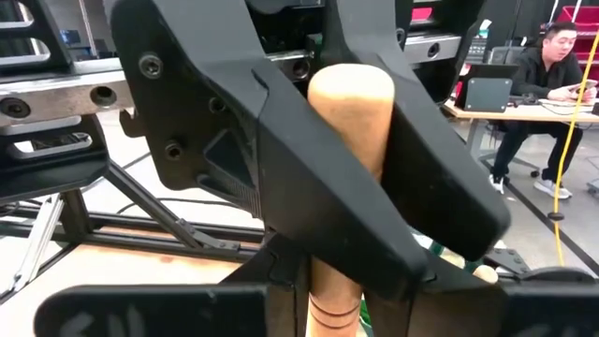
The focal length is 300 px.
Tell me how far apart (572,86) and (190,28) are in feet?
9.471

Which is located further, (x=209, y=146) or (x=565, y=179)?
(x=565, y=179)

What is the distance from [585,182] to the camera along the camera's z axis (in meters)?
2.769

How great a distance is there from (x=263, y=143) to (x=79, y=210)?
59.4cm

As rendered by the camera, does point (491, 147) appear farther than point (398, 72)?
Yes

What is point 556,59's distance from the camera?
224.1cm

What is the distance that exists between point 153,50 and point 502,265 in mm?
545

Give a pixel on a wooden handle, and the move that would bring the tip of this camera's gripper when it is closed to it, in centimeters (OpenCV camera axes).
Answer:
(348, 131), offset (-0.2, -2.6, -5.2)

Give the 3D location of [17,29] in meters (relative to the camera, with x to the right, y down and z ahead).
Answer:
(-0.073, -0.036, 0.077)

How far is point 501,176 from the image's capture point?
2.609 meters

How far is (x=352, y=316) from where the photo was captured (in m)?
0.088

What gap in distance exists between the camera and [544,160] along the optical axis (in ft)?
10.286

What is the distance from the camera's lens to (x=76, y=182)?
9.5cm

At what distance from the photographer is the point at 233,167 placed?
0.253 ft

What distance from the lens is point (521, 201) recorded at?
7.960 feet

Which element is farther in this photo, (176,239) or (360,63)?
(176,239)

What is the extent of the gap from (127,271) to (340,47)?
0.522m

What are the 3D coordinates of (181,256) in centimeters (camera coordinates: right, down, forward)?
(-20.2, 14.4, 50.7)
